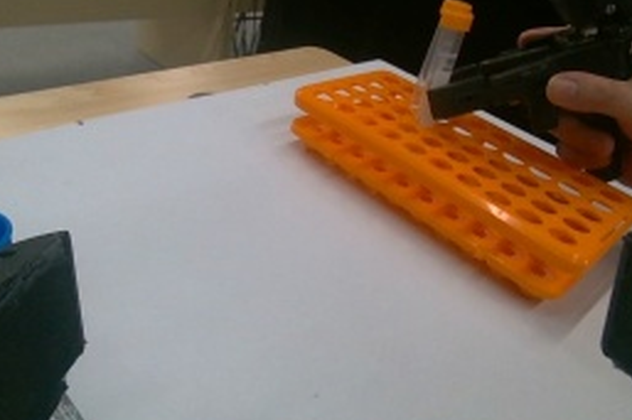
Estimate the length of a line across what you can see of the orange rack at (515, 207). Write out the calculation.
Real span ≈ 23.9 cm
Edges: (296, 94), (602, 257)
Apparent span = √((602 − 296)² + (257 − 94)²) = 347 px
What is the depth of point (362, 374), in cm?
27.1
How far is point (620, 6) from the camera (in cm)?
33.0
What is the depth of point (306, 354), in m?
0.275
